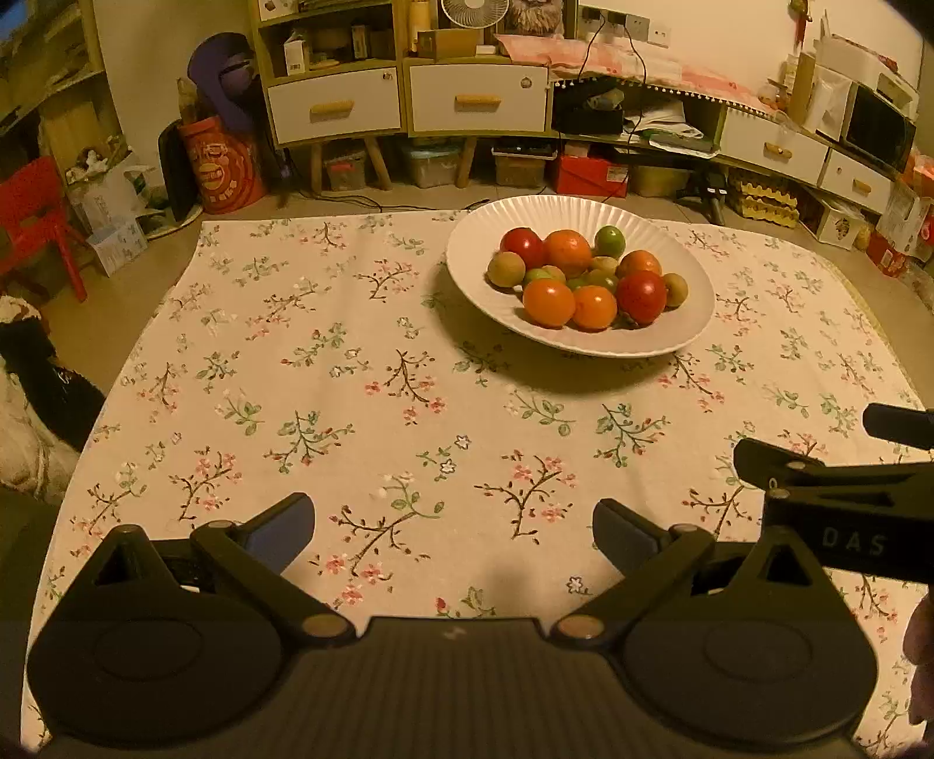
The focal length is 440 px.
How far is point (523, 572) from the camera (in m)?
0.21
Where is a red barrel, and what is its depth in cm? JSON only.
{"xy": [225, 162], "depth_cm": 106.8}
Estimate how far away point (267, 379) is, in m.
0.29
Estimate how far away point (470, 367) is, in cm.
29.2
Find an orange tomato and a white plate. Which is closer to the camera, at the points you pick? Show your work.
Orange tomato: at (546, 299), depth ≈ 26.3 cm
White plate: at (478, 233), depth ≈ 33.5 cm
Compare the depths: 26.3 < 33.5
Closer: orange tomato
